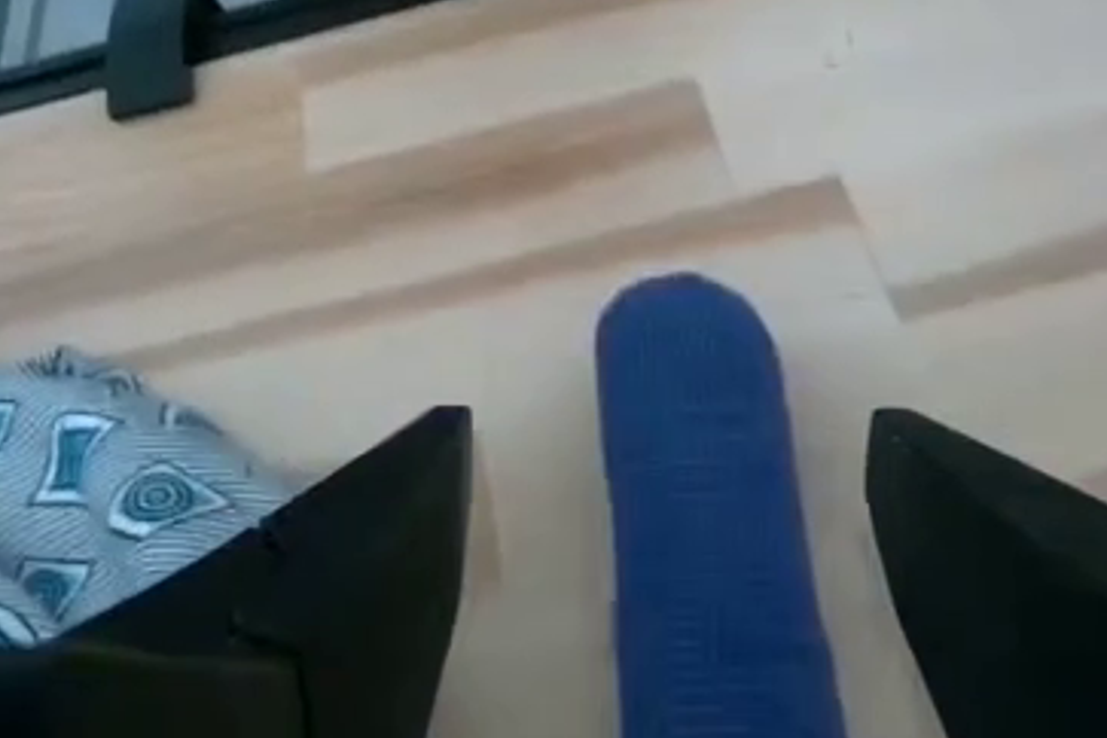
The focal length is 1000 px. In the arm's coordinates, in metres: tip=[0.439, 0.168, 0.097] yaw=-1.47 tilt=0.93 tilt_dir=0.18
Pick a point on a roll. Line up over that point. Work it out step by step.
Roll: at (715, 547)
Spot straight below the gripper: (684, 607)
Gap right in the image ≈ 0.006 m
Gap up in the image ≈ 0.010 m
Image right, in the arm's axes = (cos(yaw), sin(yaw)) = (cos(-1.47), sin(-1.47)) = (0.101, -0.995)
Image up, in the arm's axes = (-sin(yaw), cos(yaw)) = (0.995, 0.101)
Move = gap right × image right + gap up × image up = 0.006 × (0.101, -0.995) + 0.010 × (0.995, 0.101) = (0.011, -0.005) m
Goal = tip + move = (0.439, 0.168) + (0.011, -0.005) = (0.450, 0.163) m
Length of the move = √(0.011² + (-0.005)²) = 0.012 m
Already lined up (within 0.02 m)? 0.012 < 0.02, so yes
